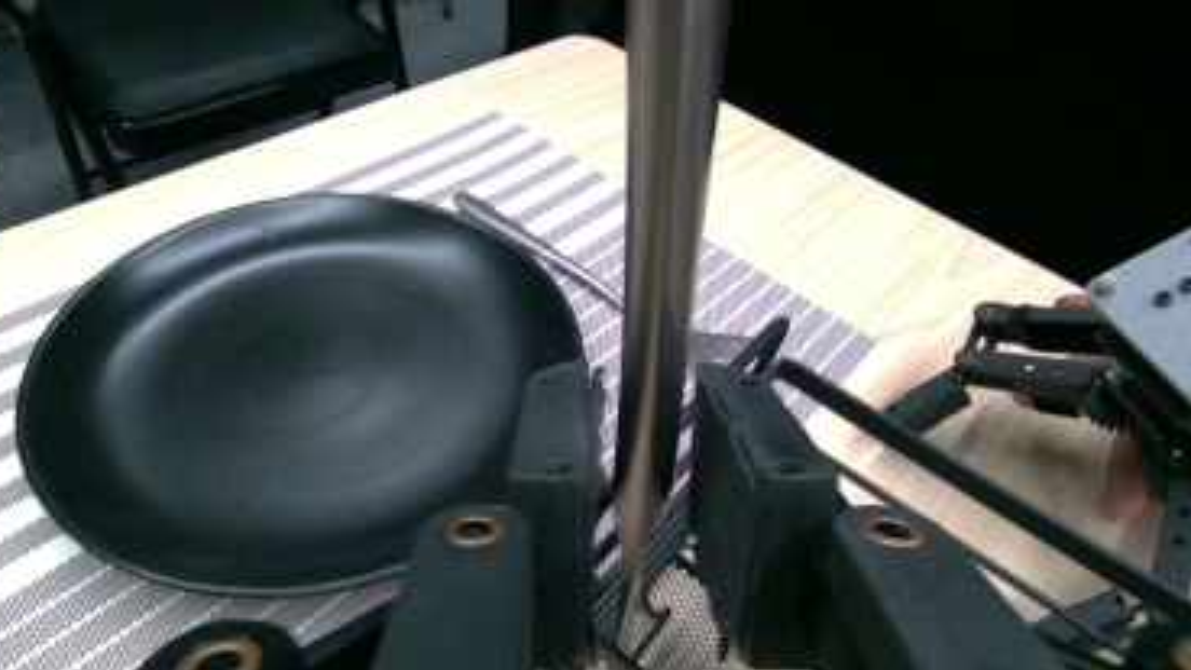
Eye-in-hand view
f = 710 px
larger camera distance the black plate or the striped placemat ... The black plate
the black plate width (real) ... 20.4 cm
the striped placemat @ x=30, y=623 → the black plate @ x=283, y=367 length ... 12.2 cm
